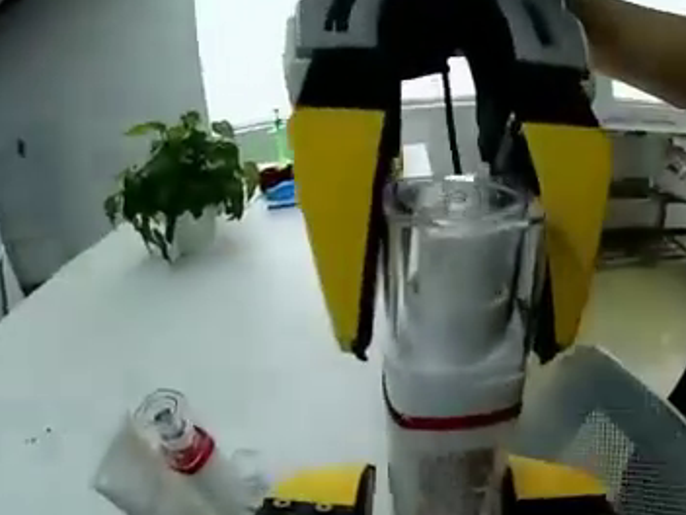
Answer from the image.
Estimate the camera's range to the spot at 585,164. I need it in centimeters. 7.9 centimeters
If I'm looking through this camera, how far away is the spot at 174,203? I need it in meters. 0.873 meters
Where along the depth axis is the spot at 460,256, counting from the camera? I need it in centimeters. 5.8 centimeters
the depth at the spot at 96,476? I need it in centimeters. 17.3 centimeters
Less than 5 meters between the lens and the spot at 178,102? yes
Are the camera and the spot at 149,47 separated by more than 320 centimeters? no
